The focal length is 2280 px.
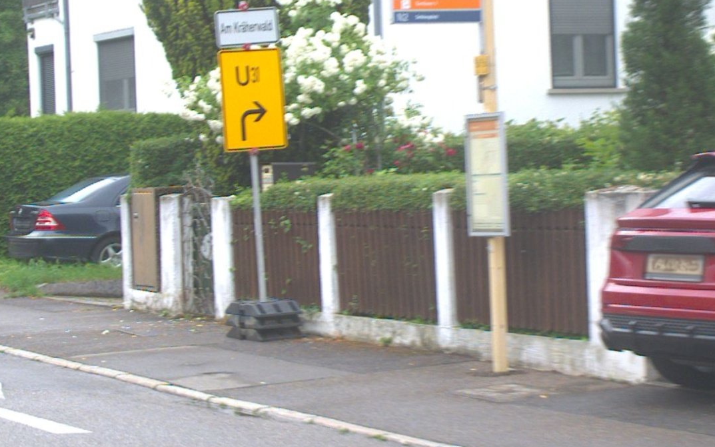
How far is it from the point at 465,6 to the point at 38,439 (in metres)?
4.93

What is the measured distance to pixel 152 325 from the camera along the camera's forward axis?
74.1 feet

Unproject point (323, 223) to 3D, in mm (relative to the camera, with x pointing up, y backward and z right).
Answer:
(0, -20567, -304)

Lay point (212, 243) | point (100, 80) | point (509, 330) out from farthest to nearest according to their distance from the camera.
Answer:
point (100, 80)
point (212, 243)
point (509, 330)

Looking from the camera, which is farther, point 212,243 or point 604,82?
point 604,82

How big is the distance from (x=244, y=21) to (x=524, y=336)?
4874mm

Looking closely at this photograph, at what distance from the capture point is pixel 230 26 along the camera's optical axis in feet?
65.4

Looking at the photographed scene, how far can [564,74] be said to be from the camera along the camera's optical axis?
103 feet

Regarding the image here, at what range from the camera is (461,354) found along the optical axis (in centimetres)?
1812

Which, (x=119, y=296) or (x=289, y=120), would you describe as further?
(x=119, y=296)

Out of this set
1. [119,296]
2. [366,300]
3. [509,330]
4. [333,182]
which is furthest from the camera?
[119,296]

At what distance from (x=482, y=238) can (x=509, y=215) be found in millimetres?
1145

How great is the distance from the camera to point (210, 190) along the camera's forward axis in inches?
938

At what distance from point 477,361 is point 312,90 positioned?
17.9 feet

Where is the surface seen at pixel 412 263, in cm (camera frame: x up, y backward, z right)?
(-33, -1893, 46)

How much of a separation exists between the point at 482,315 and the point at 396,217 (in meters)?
1.62

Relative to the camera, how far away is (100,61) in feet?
133

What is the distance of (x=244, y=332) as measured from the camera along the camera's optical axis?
21.3 metres

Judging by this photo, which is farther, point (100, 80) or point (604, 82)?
point (100, 80)

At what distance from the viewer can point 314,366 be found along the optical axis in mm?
18159

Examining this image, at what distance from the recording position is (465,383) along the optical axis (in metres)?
16.5

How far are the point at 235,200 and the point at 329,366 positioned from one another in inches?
175

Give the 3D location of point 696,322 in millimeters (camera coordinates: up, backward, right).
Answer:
(-583, -13683, 2009)
